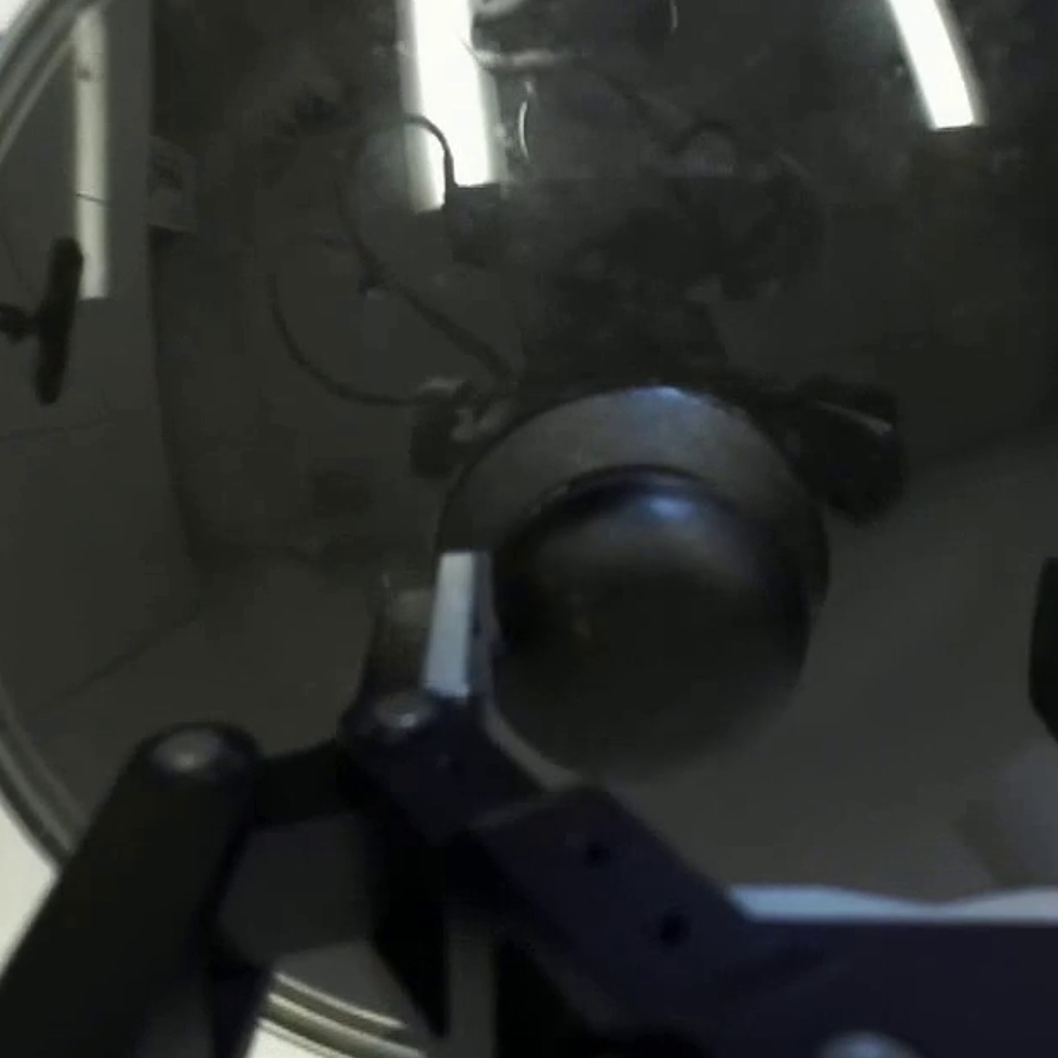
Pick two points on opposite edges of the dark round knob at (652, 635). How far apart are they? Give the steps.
Real span ≈ 4.1 cm
Endpoints: (650, 471), (655, 768)
Apparent span = sqrt((655 - 650)^2 + (768 - 471)^2) = 297 px
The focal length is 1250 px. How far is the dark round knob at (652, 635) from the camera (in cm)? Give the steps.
Depth = focal length * real span / apparent span = 1250 * 4.1 / 297 = 17.3 cm
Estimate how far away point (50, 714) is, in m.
0.227
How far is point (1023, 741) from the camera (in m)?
0.219
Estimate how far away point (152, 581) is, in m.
0.224
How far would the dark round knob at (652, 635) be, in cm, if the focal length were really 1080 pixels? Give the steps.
Depth = focal length * real span / apparent span = 1080 * 4.1 / 297 = 14.9 cm
